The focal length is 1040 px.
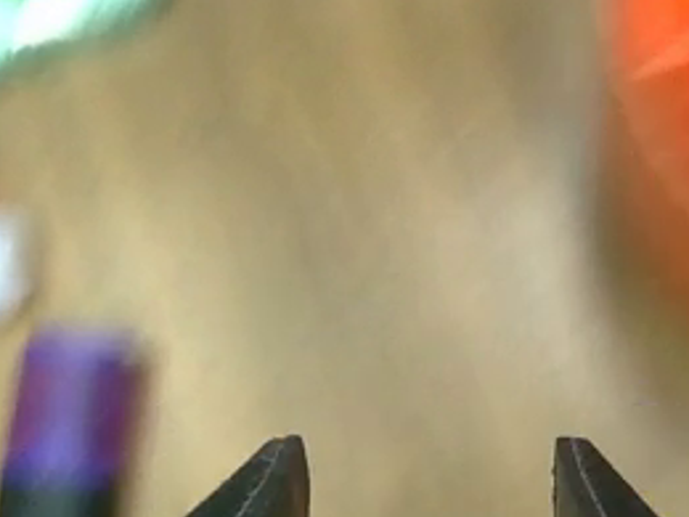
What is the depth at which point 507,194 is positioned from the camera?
0.255m

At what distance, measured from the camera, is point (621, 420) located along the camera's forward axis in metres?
0.236

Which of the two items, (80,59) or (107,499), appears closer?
(107,499)

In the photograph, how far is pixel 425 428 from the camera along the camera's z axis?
24.4cm

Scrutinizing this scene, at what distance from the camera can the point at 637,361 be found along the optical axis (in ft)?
0.784

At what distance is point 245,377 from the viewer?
255 mm

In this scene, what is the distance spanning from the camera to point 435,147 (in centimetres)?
26.1

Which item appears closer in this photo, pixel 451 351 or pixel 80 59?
pixel 451 351

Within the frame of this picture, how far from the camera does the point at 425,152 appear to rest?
262 mm

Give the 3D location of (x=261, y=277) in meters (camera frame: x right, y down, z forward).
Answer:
(-0.020, 0.005, 0.261)

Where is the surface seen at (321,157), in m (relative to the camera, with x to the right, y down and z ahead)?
(-0.005, -0.025, 0.266)

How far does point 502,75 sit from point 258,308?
0.084m

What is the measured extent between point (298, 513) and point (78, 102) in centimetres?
17.7

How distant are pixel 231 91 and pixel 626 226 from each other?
0.106 metres

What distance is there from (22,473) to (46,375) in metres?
0.023

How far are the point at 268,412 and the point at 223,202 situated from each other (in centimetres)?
5.4

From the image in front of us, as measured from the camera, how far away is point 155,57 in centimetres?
28.1

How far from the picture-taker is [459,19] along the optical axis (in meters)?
0.269

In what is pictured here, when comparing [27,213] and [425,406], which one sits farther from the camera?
[27,213]

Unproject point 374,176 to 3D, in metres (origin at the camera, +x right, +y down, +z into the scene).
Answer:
(0.008, -0.020, 0.262)

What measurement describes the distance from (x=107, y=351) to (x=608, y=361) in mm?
118
